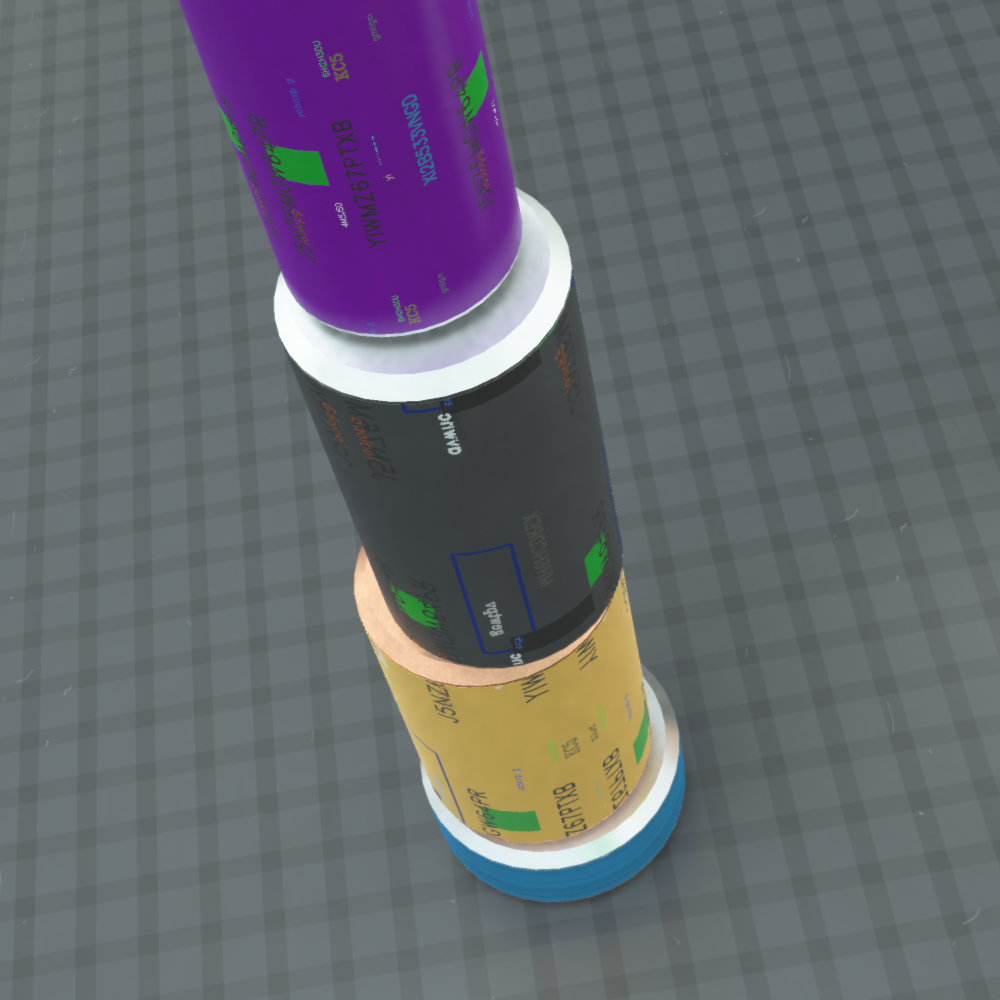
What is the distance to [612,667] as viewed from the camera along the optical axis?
499mm

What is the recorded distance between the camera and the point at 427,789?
57.8 centimetres

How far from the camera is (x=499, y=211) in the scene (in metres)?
0.363

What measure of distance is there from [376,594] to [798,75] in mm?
399

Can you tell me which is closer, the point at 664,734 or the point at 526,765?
the point at 526,765

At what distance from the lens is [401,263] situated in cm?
35.4

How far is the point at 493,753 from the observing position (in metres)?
0.503

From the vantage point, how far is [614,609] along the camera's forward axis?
485mm

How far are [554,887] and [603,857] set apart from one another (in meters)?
0.022

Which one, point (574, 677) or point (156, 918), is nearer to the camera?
point (574, 677)

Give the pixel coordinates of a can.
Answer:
(474, 461)

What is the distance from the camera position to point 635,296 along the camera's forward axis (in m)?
0.725

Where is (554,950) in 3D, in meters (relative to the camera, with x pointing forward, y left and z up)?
(0.574, -0.018, -0.145)

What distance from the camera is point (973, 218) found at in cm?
72.1

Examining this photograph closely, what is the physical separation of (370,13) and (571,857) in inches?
12.60

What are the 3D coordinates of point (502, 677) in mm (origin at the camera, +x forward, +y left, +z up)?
(470, -1, -47)

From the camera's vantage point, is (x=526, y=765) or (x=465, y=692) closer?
(x=465, y=692)

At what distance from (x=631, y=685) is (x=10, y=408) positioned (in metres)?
0.341
